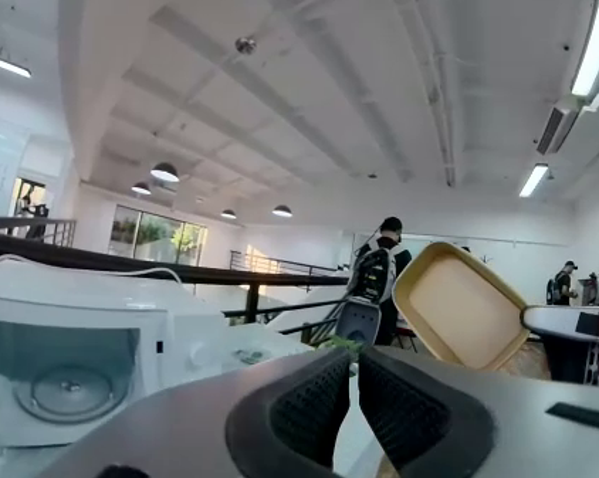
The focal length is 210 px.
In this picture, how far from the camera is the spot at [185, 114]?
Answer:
157.6 inches, roughly.
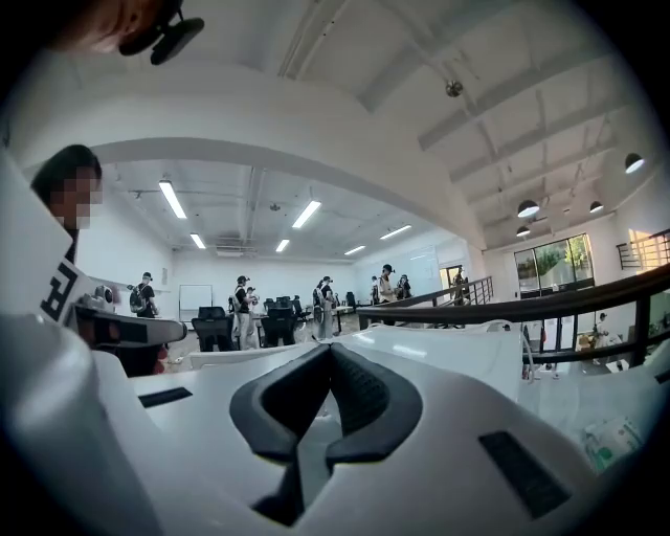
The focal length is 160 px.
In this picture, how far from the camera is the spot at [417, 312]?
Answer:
31.7 inches, roughly.
